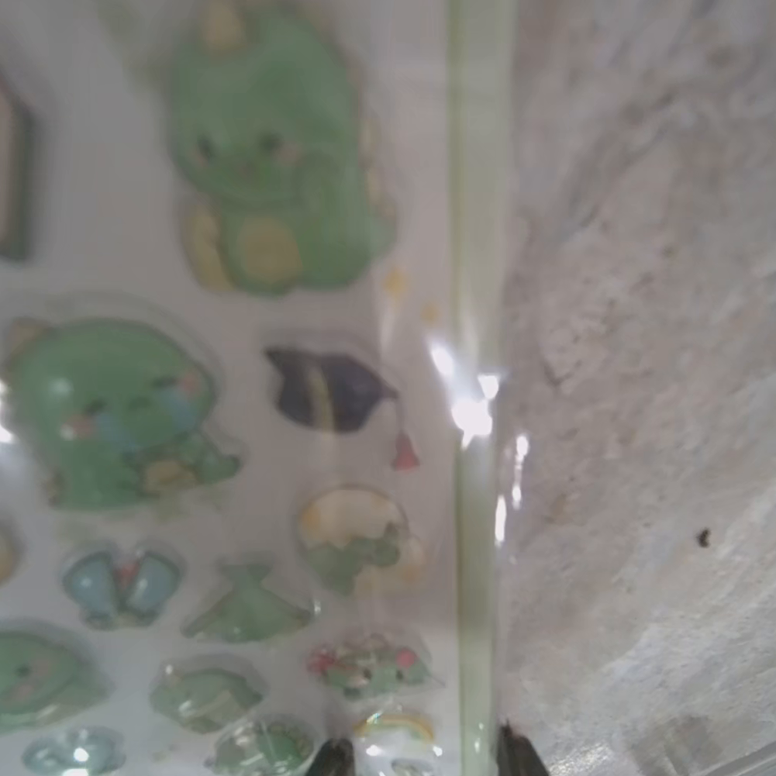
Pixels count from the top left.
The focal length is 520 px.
- Should the TCP slide left or right to align with the green sheet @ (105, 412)?
- Left.
